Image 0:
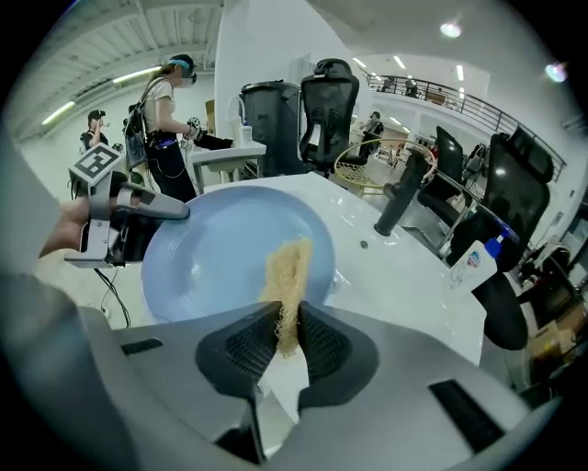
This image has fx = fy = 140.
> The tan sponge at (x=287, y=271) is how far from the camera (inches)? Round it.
Depth: 4 in.
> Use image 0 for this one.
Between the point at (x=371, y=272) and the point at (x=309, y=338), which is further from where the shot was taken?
The farther one is the point at (x=371, y=272).
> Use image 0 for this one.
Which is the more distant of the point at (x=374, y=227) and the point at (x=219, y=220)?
the point at (x=374, y=227)
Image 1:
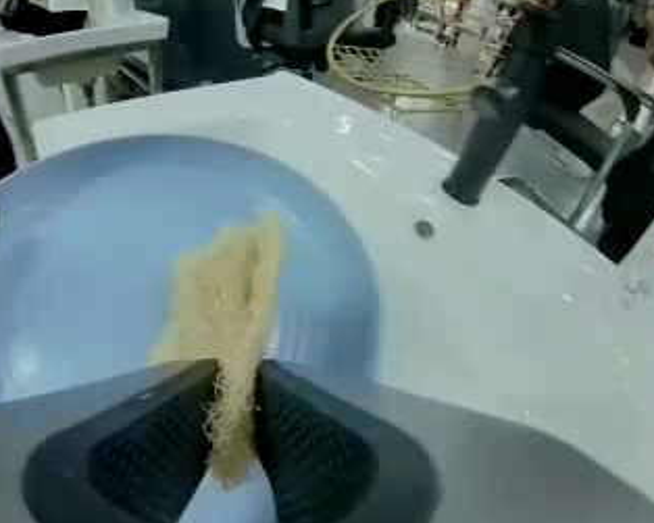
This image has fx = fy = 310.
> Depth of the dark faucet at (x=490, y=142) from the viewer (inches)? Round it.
11 in or so.
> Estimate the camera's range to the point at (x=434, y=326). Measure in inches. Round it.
I'd estimate 10 in.
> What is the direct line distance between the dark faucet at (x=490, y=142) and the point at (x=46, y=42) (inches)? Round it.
It comes to 36 in.
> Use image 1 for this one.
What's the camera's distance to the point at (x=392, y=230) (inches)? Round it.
The camera is 12 in from the point at (x=392, y=230).
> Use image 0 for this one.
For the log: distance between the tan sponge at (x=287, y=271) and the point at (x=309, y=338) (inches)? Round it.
That's roughly 2 in.
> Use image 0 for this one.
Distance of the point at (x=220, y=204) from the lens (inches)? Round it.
That's 9 in.
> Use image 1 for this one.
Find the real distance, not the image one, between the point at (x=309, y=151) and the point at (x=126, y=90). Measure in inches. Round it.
Best guess: 58 in.
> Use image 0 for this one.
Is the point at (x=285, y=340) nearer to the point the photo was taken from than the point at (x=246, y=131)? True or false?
true
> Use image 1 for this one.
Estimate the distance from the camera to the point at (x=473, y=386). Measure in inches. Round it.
The depth is 9 in.
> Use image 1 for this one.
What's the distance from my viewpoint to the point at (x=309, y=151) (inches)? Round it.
Close to 14 in.
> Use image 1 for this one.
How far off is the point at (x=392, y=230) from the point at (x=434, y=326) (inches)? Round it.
They're about 4 in apart.
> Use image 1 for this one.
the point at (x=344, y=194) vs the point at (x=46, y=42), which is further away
The point at (x=46, y=42) is further.
